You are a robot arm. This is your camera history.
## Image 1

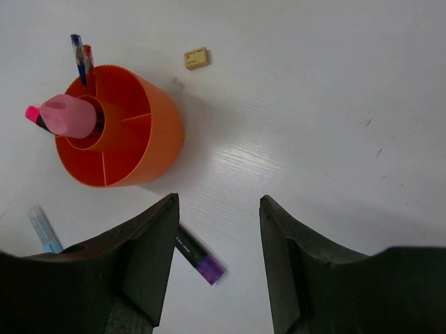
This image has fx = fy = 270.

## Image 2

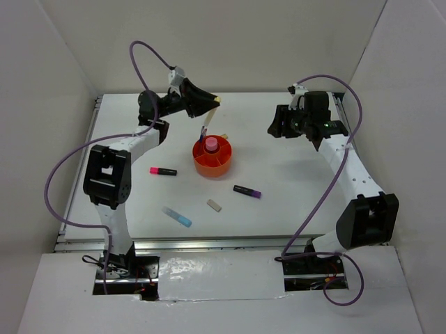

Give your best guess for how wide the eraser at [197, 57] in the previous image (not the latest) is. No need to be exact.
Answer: 26mm
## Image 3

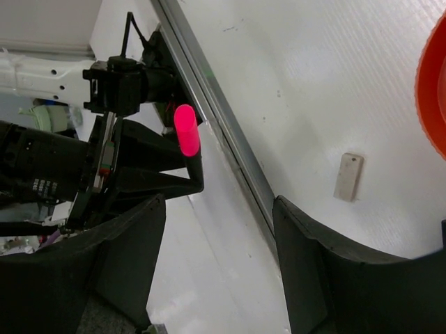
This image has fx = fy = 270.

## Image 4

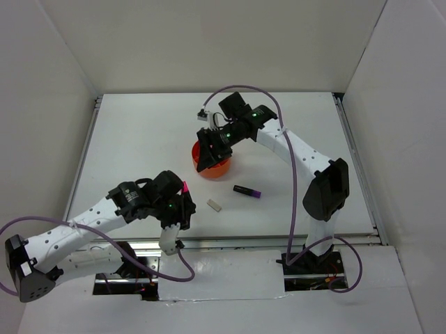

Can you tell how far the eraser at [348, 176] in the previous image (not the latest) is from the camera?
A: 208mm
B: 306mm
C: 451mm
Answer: B
